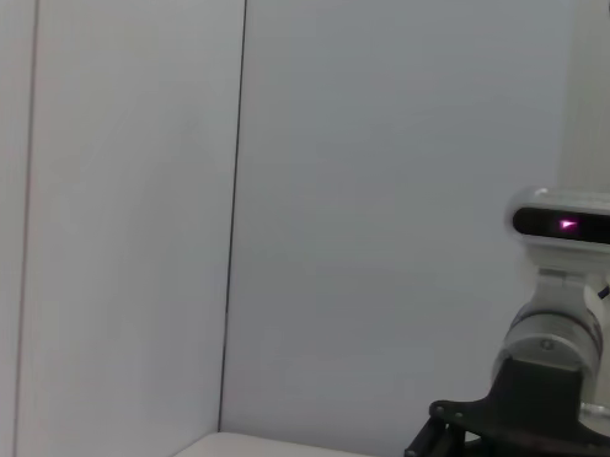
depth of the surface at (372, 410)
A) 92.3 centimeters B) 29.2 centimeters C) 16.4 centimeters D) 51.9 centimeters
A) 92.3 centimeters
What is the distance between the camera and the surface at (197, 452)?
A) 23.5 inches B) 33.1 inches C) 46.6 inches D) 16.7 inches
B) 33.1 inches
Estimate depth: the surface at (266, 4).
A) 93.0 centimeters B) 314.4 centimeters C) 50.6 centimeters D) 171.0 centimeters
A) 93.0 centimeters
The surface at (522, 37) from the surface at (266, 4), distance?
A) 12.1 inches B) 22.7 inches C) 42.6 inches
A) 12.1 inches
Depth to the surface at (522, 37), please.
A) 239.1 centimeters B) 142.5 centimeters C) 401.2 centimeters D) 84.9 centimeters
D) 84.9 centimeters
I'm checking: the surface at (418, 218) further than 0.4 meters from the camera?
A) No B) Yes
B) Yes
